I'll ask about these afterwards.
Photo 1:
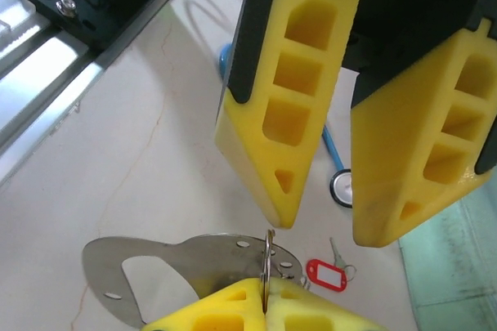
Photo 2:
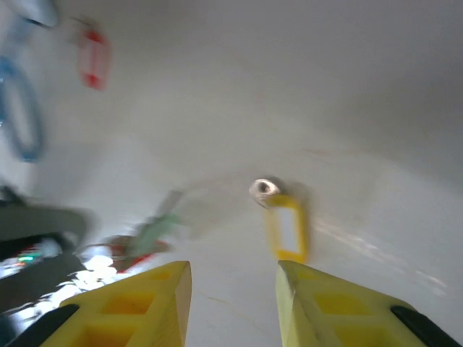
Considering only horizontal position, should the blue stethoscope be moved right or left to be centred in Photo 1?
left
